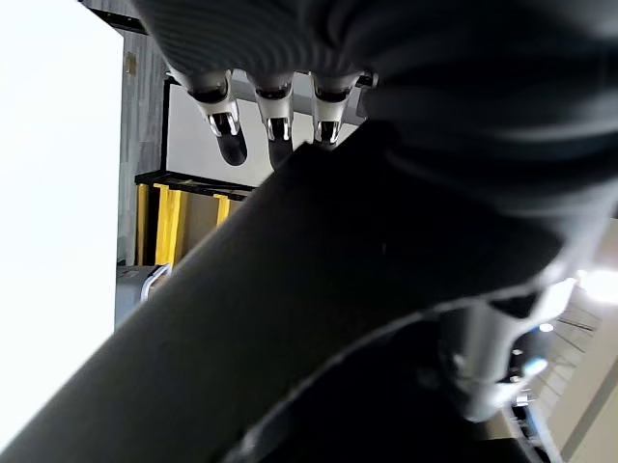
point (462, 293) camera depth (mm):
52
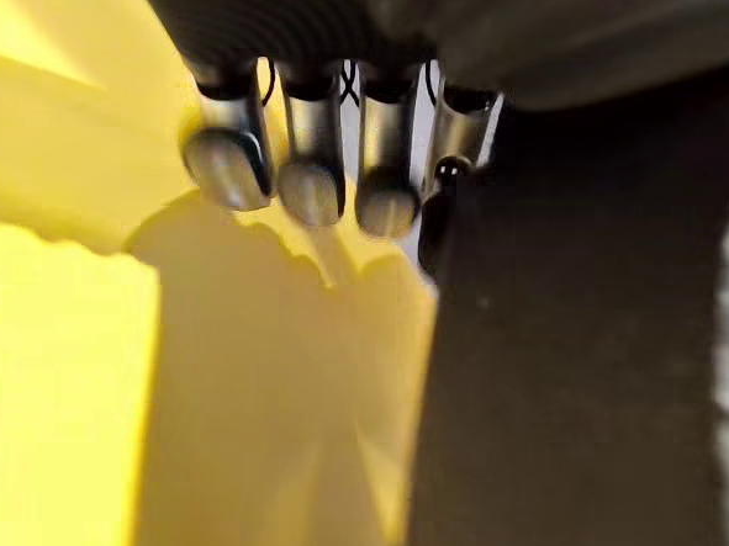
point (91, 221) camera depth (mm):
108
